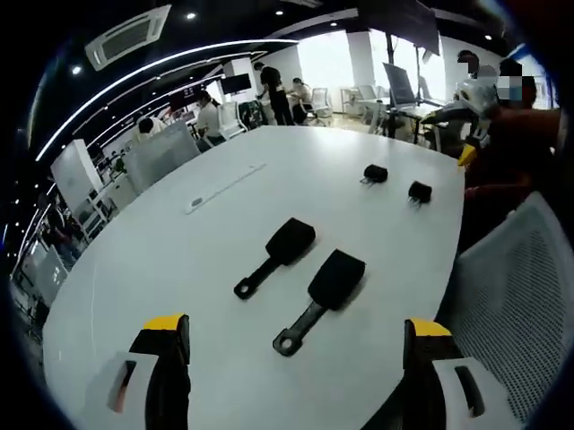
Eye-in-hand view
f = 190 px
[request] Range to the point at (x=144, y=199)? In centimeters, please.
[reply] 57.1
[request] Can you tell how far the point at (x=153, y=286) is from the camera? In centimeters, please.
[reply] 28.2
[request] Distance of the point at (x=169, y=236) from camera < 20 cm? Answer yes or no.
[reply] no
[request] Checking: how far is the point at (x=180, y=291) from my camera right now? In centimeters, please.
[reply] 26.8
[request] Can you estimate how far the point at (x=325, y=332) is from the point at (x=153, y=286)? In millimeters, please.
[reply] 321
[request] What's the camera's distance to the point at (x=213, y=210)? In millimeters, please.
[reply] 403
